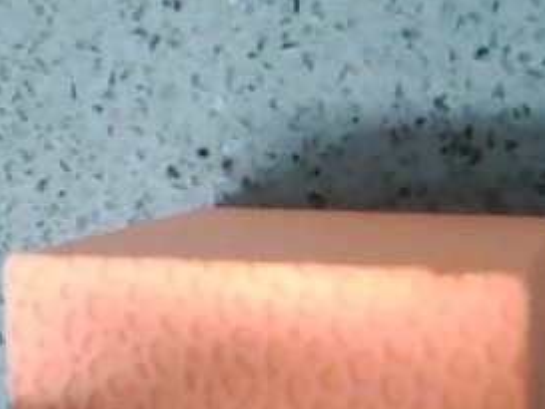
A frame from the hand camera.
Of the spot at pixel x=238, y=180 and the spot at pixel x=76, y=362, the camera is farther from the spot at pixel x=238, y=180.
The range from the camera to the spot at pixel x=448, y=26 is 15.8 centimeters.
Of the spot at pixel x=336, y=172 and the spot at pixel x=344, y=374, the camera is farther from the spot at pixel x=336, y=172.
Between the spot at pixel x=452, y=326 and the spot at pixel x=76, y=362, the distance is 4.3 centimeters.
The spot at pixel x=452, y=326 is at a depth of 9.8 centimeters.
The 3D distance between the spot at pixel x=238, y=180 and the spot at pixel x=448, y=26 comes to 4.4 centimeters.
